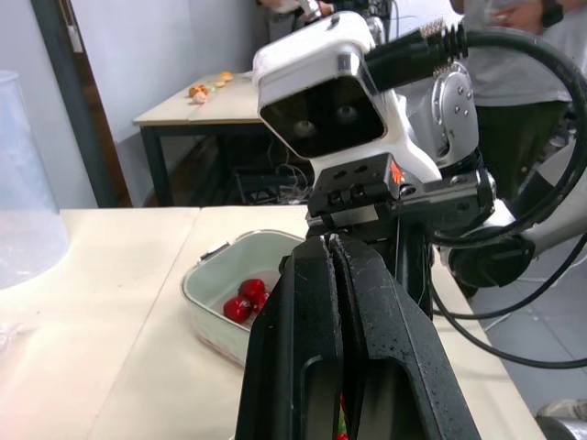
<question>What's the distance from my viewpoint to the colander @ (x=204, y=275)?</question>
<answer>41.0 cm</answer>
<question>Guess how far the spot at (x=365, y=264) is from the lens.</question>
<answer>7.6 cm</answer>
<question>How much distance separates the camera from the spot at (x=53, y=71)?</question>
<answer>96.0 cm</answer>
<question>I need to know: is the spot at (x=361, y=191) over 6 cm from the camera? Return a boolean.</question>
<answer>true</answer>
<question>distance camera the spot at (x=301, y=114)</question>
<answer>13.6 cm</answer>
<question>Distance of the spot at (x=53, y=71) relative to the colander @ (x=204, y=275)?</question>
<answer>90.1 cm</answer>
